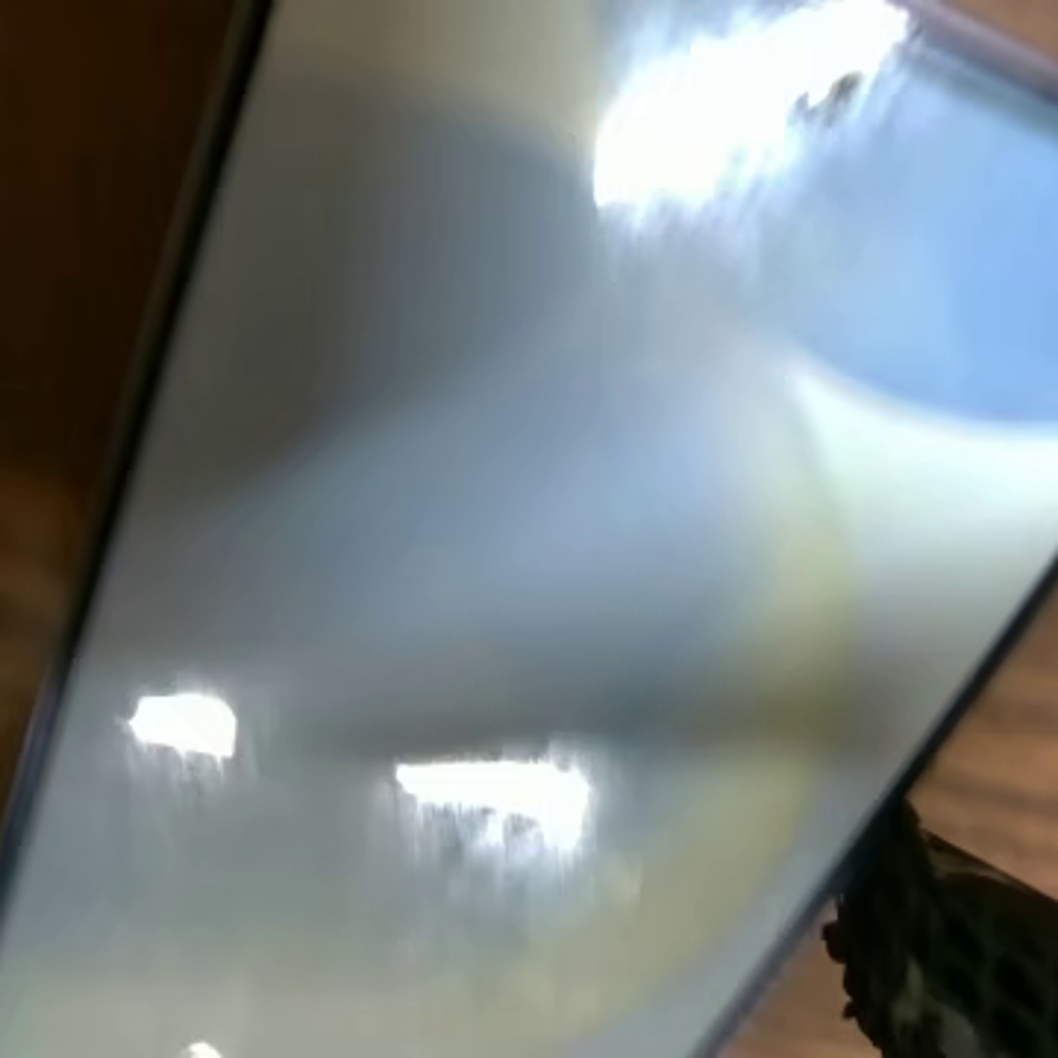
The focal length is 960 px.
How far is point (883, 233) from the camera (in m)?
0.074
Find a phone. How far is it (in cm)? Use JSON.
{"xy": [706, 318], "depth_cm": 7.6}
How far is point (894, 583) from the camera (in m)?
0.086
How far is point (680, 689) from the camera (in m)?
0.089
